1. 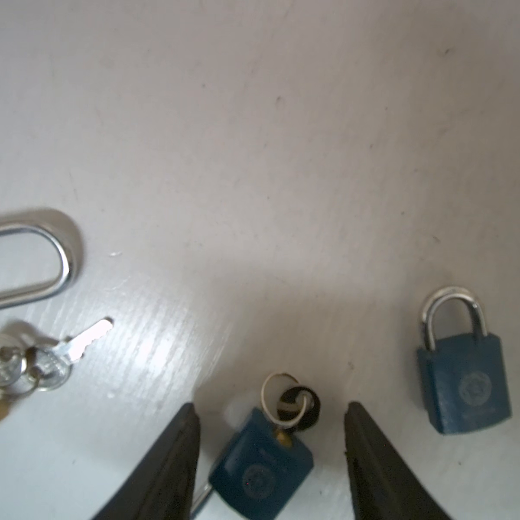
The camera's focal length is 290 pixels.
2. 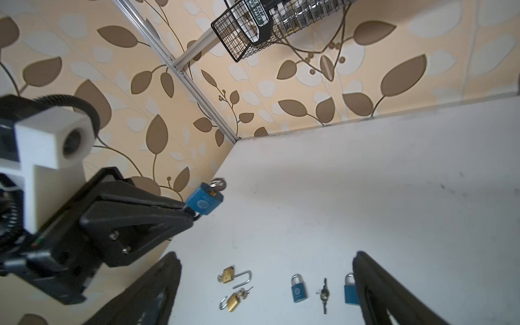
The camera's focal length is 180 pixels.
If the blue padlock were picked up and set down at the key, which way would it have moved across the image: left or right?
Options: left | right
right
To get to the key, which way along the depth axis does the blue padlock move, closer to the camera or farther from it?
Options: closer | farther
farther
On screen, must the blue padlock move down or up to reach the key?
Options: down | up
down
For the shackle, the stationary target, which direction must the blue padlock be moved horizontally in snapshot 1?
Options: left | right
right
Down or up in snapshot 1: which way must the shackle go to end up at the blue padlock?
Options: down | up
down
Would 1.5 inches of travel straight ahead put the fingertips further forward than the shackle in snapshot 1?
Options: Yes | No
Yes
